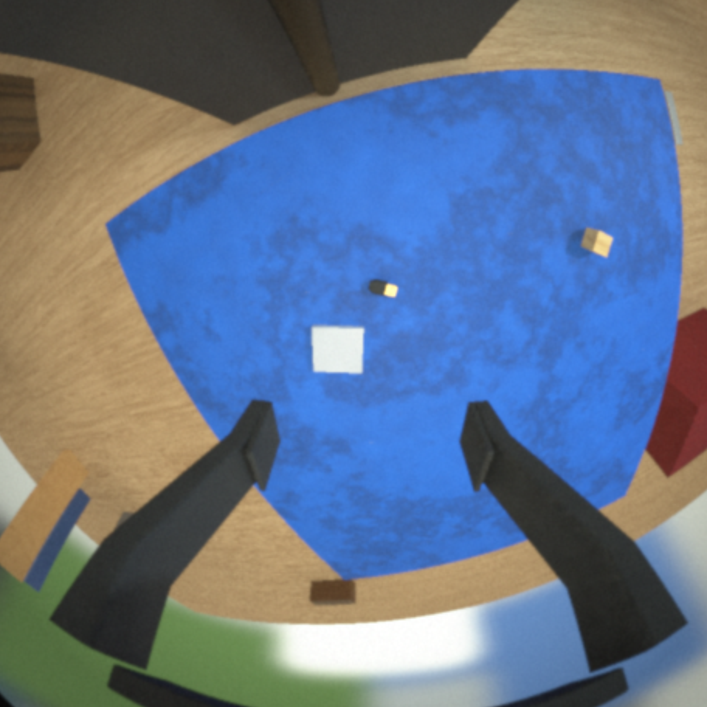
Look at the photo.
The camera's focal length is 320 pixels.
At what distance from the camera does the tile at (337,348) appear?
[a] 101.2 centimeters [b] 38.5 centimeters [c] 23.8 centimeters [d] 62.4 centimeters

[b] 38.5 centimeters

Using depth, how far is the plug at (382,287) from the tile at (337,348)?
[a] 4.6 centimeters [b] 9.2 centimeters

[b] 9.2 centimeters

What depth would a depth sensor at the camera report for the spot at pixel (36,399)?
[a] 155.5 centimeters [b] 262.5 centimeters

[a] 155.5 centimeters

For this photo, is the spot at pixel (78,399) or the block at (596,242) closer to the camera?
[a] the spot at pixel (78,399) [b] the block at (596,242)

[b] the block at (596,242)

Need to know if the plug at (382,287) is further from the camera than the spot at pixel (425,462).
[a] No [b] Yes

[a] No

What's the distance between the spot at pixel (425,462) and the block at (596,242)?
[a] 58.0 centimeters [b] 40.8 centimeters

[b] 40.8 centimeters

Depth to the spot at pixel (566,258), please.
[a] 154.5 centimeters [b] 71.0 centimeters [c] 15.0 centimeters [d] 32.6 centimeters

[d] 32.6 centimeters

